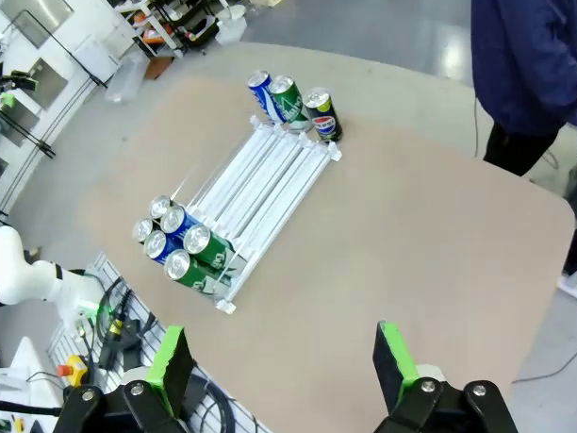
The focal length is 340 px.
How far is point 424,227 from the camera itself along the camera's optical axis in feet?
1.79

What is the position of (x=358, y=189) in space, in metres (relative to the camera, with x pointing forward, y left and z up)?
(0.625, -0.130, 0.051)

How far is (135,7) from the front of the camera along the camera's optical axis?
2279 mm

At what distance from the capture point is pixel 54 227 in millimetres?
2691

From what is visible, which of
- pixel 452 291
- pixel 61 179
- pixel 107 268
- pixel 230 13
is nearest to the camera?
pixel 452 291

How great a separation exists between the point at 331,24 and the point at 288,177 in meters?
2.21

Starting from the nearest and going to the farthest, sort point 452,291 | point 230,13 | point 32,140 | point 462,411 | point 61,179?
point 462,411 < point 452,291 < point 230,13 < point 61,179 < point 32,140

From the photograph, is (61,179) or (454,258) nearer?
(454,258)

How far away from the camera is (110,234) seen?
850 mm

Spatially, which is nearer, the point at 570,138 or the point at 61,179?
the point at 570,138

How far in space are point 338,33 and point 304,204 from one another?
2139 mm

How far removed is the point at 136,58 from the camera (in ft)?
10.62

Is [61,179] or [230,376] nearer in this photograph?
[230,376]

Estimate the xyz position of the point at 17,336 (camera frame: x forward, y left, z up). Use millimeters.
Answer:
(2355, 2562, -1116)

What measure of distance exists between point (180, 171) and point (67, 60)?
377.6 centimetres

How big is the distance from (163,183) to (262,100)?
342mm

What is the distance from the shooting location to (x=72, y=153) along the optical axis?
10.307 feet

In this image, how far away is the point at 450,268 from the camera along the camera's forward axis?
50.1cm

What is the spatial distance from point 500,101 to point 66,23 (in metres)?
4.30

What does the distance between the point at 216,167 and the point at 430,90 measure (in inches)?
59.63

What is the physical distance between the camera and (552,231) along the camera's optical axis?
45.2 cm

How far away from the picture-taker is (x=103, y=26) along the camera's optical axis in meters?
3.31

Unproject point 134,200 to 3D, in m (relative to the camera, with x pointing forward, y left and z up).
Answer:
(0.868, 0.420, 0.045)
